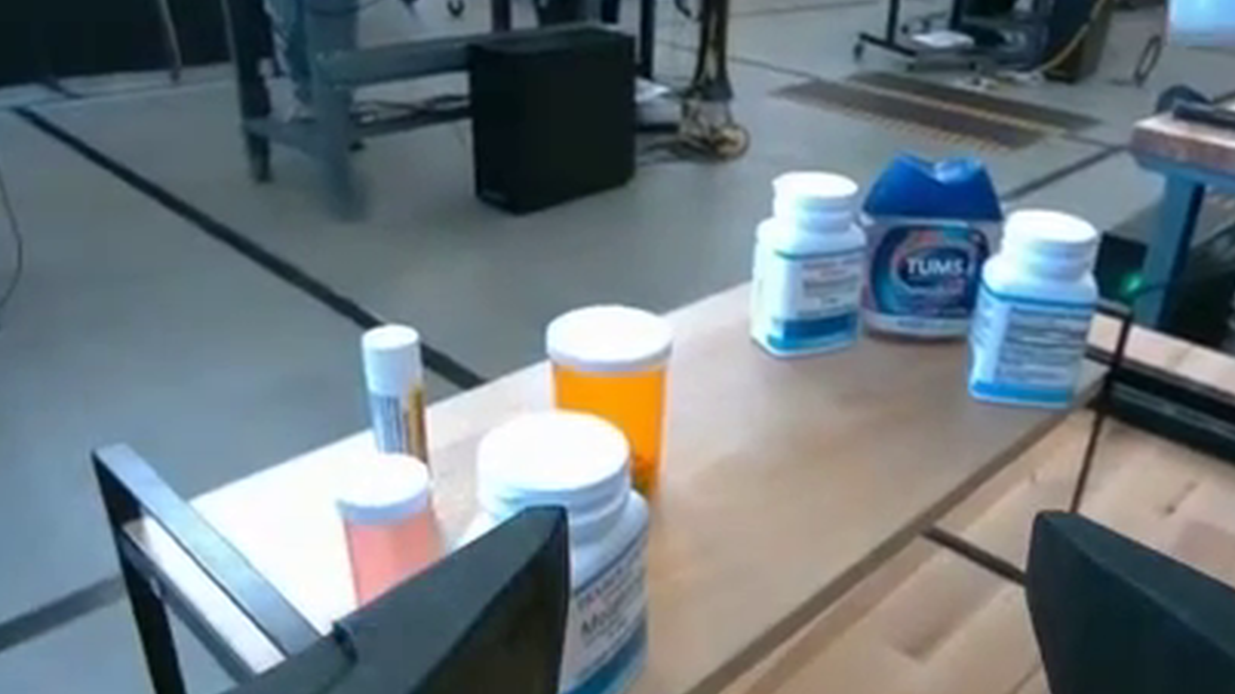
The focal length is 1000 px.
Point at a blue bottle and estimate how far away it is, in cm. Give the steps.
Position in the image: (929, 219)
Endpoints: (930, 164), (930, 336)
Apparent span = 336 − 164 = 172 px
Real span ≈ 8.7 cm
Distance from the camera = focal length × real span / apparent span = 1000 × 8.7 / 172 = 50.6 cm
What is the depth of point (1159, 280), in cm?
177.0
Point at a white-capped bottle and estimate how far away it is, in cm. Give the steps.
Position in the image: (1039, 287)
Endpoints: (1023, 405), (1047, 213)
Apparent span = √((1047 − 1023)² + (405 − 213)²) = 193 px
Real span ≈ 8.8 cm
Distance from the camera = focal length × real span / apparent span = 1000 × 8.8 / 193 = 45.6 cm
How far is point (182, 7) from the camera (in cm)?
473.1
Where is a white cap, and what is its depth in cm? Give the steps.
Position in the image: (609, 336)
Endpoints: (548, 337), (671, 337)
Apparent span = 671 − 548 = 123 px
Real span ≈ 4.4 cm
Distance from the camera = focal length × real span / apparent span = 1000 × 4.4 / 123 = 35.8 cm
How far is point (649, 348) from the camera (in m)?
0.35
